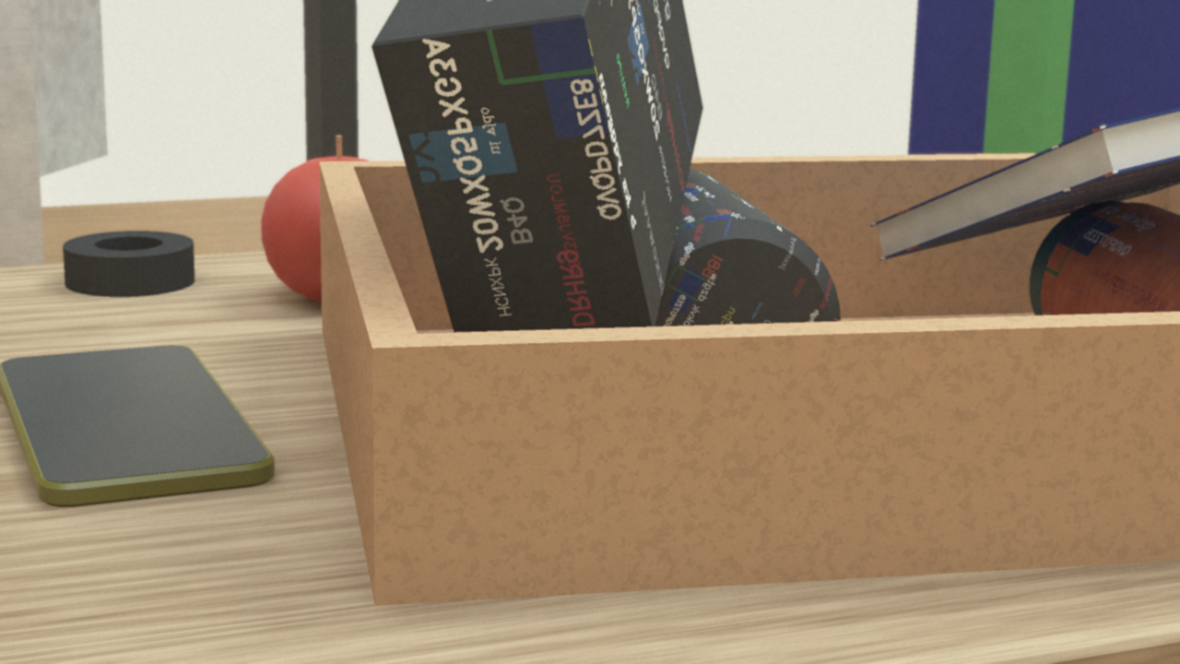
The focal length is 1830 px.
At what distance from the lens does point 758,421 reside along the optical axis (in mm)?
521

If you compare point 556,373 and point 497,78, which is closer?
point 556,373

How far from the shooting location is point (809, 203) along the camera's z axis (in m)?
0.81

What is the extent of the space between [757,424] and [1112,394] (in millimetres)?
108

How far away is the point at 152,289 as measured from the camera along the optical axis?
85.5 centimetres

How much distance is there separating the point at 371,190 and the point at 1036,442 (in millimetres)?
336

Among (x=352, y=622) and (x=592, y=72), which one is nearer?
(x=352, y=622)

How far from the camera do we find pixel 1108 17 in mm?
3577

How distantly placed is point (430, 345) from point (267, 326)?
322 millimetres

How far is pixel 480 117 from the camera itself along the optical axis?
0.55 m

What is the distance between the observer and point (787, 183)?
80.7 cm

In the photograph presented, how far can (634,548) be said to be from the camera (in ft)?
1.72

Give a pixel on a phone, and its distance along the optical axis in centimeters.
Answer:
(128, 426), 63.9 centimeters

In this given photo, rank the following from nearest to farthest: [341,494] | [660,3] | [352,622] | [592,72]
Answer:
[352,622] < [592,72] < [341,494] < [660,3]

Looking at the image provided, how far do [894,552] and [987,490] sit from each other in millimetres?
33

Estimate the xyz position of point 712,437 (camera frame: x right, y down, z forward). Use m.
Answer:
(0.035, 0.030, 0.520)

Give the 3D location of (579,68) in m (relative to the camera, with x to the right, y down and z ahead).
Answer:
(-0.003, -0.077, 0.535)

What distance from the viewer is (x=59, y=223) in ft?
15.66
